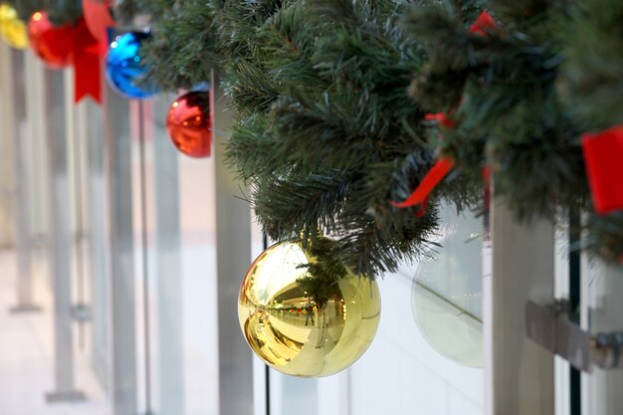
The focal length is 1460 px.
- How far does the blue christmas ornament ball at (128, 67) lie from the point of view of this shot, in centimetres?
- 273.4 cm
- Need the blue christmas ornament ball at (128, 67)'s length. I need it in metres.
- 0.120 m
